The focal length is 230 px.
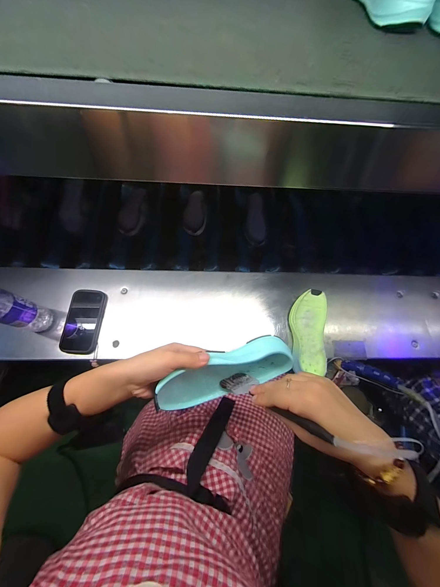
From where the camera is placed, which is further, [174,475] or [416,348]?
[416,348]

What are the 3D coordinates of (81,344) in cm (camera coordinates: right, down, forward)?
(-33.6, 12.3, 54.9)

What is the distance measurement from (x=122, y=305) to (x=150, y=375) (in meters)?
0.367

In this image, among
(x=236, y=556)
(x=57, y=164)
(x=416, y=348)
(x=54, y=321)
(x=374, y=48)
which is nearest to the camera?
(x=236, y=556)

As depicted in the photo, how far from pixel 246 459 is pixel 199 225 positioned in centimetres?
58.4

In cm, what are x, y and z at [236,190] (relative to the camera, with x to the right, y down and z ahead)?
(5.8, -36.3, 79.6)

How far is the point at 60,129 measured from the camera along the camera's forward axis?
0.450 m

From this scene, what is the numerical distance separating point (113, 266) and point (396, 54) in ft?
2.336

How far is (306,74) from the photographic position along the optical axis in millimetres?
282

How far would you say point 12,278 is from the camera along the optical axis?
2.064ft

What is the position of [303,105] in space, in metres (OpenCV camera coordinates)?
(0.095, -0.213, 0.258)

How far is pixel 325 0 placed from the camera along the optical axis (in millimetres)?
352

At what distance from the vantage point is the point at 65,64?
26.4cm

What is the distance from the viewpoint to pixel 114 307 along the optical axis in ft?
1.941

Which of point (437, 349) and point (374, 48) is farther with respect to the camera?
point (437, 349)

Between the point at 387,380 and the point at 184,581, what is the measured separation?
1.478 ft

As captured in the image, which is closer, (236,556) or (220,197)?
(236,556)

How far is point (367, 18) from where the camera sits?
346mm

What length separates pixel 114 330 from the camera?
1.875 ft

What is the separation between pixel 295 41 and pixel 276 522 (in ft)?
2.485

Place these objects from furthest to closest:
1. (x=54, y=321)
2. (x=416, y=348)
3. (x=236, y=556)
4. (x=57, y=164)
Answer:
1. (x=416, y=348)
2. (x=54, y=321)
3. (x=57, y=164)
4. (x=236, y=556)

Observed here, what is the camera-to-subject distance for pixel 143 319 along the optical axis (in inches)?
22.77

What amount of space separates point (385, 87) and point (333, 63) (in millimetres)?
74
